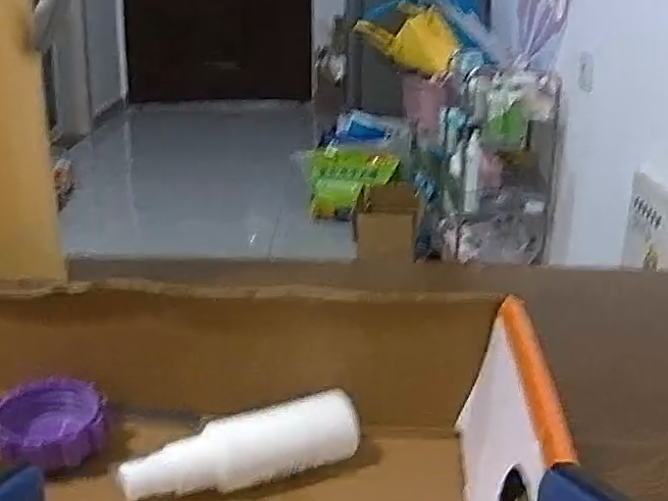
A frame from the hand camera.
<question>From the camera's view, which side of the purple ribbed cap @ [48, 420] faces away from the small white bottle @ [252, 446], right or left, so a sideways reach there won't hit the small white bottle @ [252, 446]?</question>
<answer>left</answer>
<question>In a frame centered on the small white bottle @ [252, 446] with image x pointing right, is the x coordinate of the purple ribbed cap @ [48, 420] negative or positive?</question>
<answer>negative</answer>
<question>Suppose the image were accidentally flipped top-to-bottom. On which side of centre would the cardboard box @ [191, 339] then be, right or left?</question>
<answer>left</answer>
